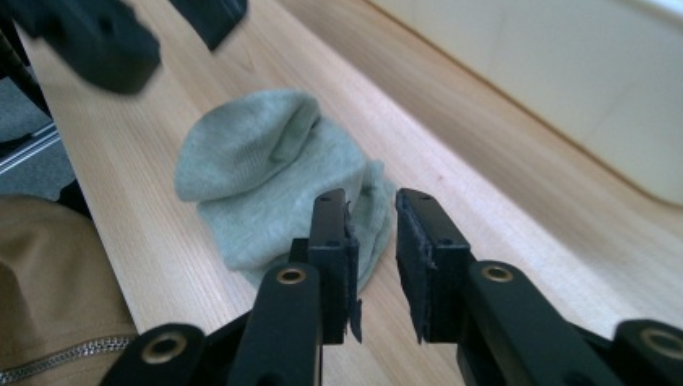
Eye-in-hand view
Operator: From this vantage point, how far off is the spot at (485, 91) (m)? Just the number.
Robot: 0.195
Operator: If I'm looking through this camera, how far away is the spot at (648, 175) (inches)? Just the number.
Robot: 5.8
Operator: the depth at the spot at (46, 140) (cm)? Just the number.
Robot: 98.3
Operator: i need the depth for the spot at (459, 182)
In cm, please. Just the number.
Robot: 17.5
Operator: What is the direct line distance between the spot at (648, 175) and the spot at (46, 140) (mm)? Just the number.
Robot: 1279
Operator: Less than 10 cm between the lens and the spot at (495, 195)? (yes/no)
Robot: no
